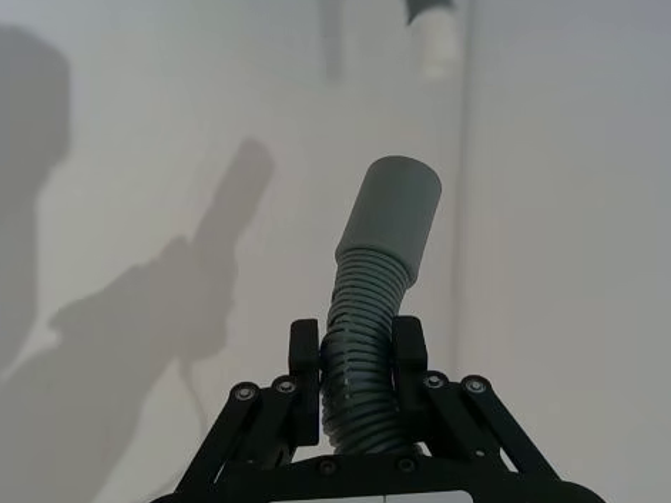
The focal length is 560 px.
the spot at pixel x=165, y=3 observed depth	308 millimetres.
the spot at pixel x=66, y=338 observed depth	259 millimetres.
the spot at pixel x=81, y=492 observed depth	254 millimetres.
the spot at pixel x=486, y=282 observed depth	466 millimetres.
